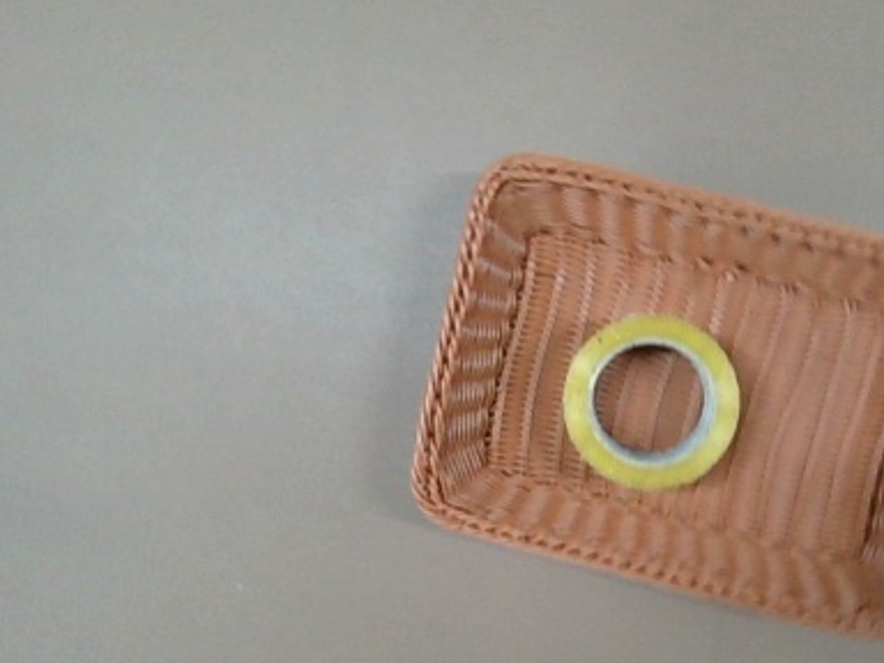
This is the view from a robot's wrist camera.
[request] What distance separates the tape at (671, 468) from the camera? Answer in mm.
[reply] 586 mm.
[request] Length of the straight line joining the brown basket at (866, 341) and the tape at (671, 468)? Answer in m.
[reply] Around 0.161 m, point to point.
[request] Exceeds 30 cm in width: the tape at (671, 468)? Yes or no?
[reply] no
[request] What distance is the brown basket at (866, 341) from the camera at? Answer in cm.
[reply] 60.7 cm.
